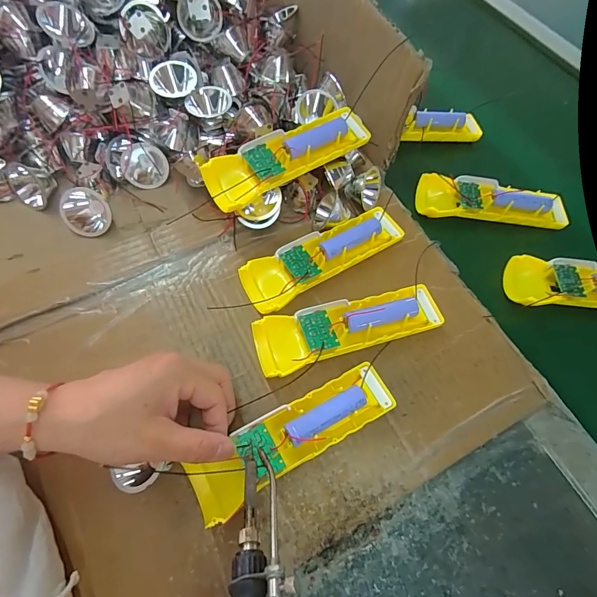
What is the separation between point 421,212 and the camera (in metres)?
0.384

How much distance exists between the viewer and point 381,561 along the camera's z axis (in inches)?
10.36

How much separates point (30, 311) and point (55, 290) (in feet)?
0.082

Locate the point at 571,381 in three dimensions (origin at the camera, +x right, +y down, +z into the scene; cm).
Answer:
(39.1, 11.9, 53.5)

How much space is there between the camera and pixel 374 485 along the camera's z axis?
27.8cm

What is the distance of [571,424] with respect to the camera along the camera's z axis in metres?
0.297

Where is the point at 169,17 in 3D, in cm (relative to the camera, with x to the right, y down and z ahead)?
(-13.1, -28.5, 37.9)

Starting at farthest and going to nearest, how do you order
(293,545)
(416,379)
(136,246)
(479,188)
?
1. (479,188)
2. (136,246)
3. (416,379)
4. (293,545)

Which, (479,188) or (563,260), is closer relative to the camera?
(563,260)

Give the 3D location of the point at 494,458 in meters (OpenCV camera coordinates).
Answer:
(0.152, 0.124, 0.290)

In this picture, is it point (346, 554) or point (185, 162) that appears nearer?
point (346, 554)

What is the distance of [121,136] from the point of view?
0.354 metres

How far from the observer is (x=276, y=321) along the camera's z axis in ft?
1.021

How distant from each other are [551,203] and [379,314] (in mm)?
227

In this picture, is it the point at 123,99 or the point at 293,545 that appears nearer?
the point at 293,545

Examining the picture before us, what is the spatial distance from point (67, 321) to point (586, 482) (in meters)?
0.432

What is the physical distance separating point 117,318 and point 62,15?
0.265 meters

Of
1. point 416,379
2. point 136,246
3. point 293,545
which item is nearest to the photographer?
point 293,545

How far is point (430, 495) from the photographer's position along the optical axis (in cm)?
27.9

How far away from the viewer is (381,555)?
0.264 metres

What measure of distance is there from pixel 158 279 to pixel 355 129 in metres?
0.228

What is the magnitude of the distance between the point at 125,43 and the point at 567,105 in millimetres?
513

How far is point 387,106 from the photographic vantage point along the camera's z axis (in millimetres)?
348
